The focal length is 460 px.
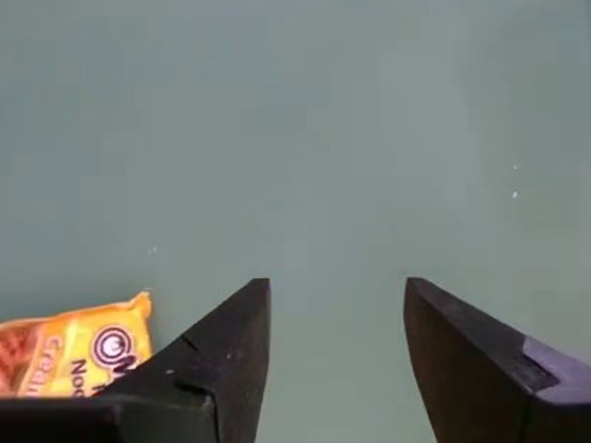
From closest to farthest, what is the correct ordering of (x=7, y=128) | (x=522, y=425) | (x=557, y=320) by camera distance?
(x=522, y=425)
(x=557, y=320)
(x=7, y=128)

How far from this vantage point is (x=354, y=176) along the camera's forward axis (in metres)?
0.29

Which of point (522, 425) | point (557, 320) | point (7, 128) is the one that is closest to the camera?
point (522, 425)

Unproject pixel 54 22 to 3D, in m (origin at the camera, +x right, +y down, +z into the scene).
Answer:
(-0.163, -0.135, 0.318)

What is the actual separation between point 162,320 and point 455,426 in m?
0.24

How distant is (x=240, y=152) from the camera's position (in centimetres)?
29.6

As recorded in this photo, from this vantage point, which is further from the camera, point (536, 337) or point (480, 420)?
point (536, 337)

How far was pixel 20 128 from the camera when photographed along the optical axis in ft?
1.02

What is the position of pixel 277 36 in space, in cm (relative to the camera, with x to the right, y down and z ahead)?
(-1.1, -12.0, 30.2)

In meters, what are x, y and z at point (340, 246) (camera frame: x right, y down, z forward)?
(0.027, 0.015, 0.283)

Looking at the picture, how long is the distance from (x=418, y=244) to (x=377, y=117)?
83 millimetres

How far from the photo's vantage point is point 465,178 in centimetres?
28.0

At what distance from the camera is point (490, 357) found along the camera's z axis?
0.222 ft

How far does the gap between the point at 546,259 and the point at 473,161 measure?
0.07 m

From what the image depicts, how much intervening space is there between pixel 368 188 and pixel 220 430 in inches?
9.13

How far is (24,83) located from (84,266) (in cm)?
13.1

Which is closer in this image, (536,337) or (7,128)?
(536,337)

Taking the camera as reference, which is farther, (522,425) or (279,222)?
(279,222)

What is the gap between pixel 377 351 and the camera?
0.898 ft

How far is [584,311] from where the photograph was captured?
26.5 centimetres

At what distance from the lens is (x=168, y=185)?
0.30 metres

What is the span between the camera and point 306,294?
28.2 cm

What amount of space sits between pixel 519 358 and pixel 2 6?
1.258 ft
